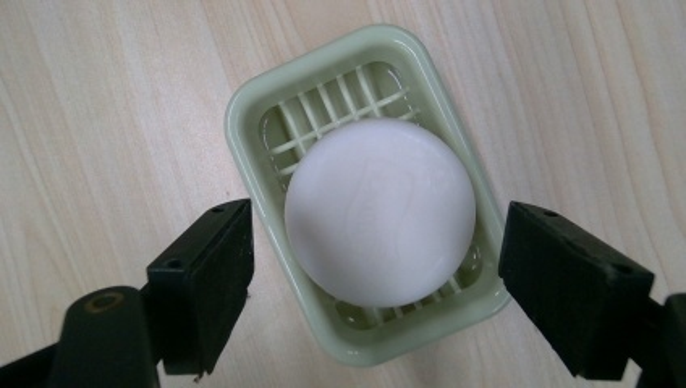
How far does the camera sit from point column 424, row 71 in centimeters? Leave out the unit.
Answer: 13.3
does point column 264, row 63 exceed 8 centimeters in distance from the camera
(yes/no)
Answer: Yes
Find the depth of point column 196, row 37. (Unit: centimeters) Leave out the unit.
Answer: 16.9
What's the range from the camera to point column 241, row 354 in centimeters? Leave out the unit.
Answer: 17.2
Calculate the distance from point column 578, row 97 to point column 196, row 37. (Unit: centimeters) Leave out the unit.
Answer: 18.3
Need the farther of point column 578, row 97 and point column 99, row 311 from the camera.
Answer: point column 578, row 97
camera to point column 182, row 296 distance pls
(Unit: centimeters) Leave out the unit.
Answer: 6.4
